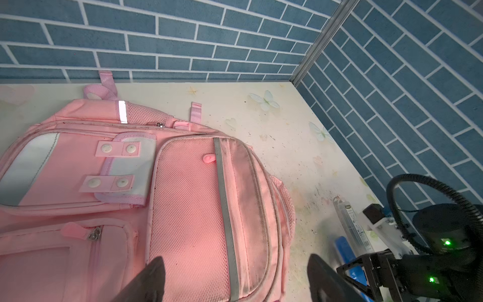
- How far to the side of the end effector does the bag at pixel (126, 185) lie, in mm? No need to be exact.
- Left: 144 mm.
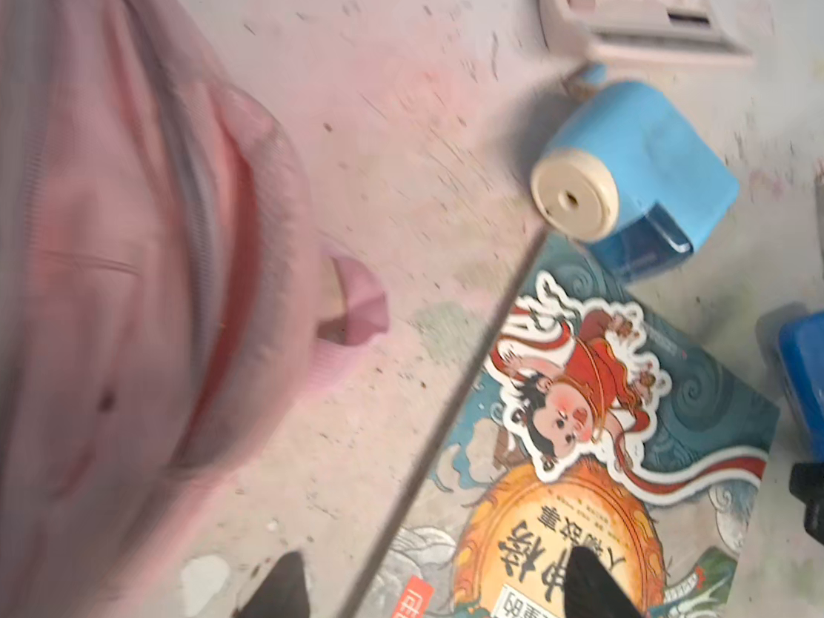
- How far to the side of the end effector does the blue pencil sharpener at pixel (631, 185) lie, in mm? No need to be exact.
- Right: 97 mm.
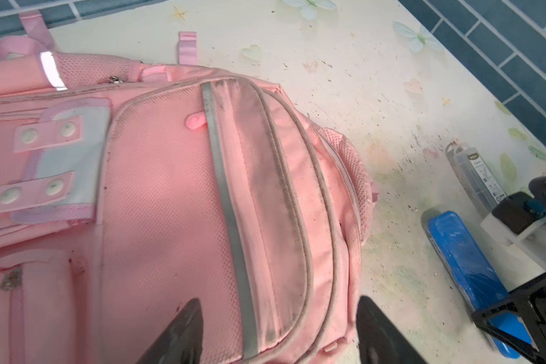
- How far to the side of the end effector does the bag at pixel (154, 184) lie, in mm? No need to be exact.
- Left: 99 mm.
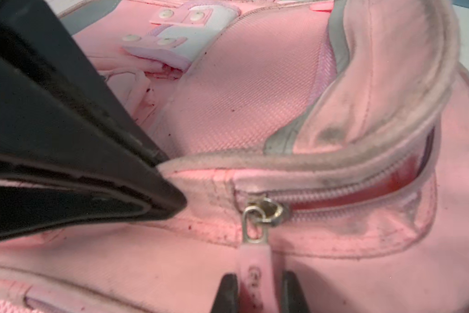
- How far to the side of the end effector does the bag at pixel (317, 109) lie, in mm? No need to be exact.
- Right: 21 mm.
